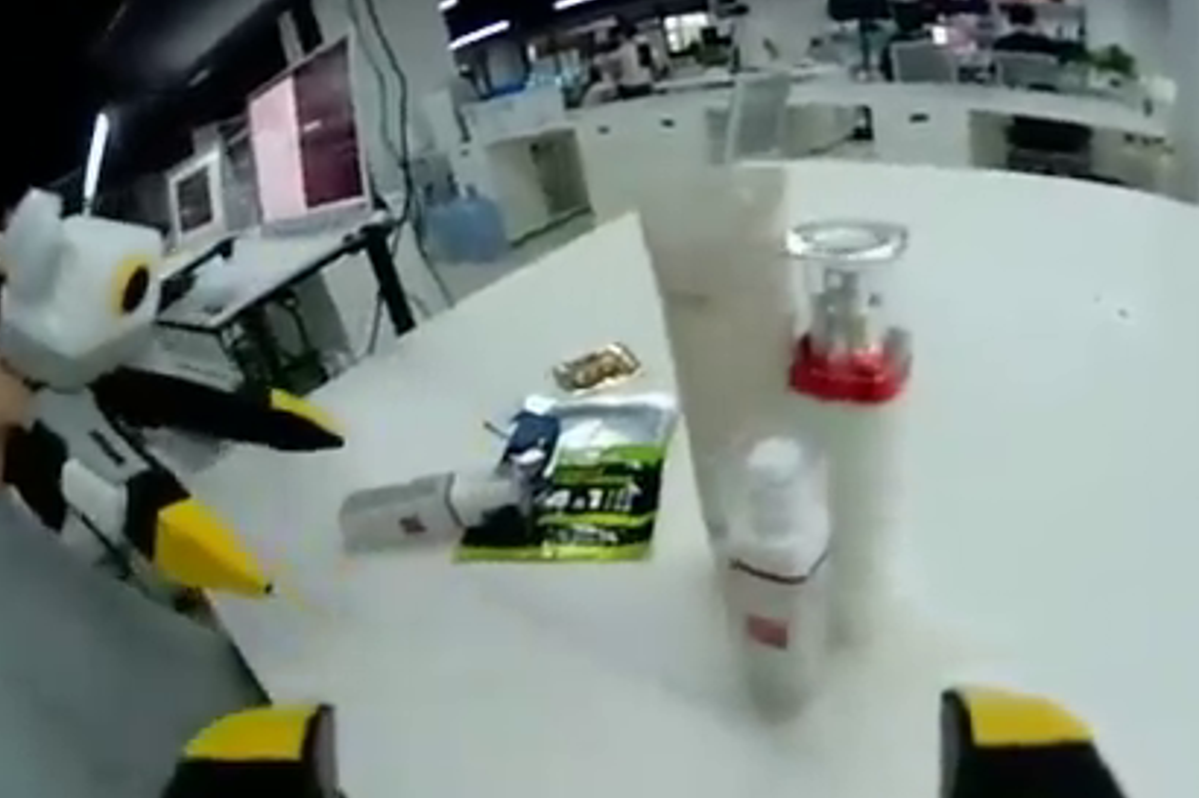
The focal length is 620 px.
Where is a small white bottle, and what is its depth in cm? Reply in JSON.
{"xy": [782, 515], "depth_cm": 17.3}
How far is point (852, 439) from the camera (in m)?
0.190
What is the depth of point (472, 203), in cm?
339.4
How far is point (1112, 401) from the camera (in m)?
0.323
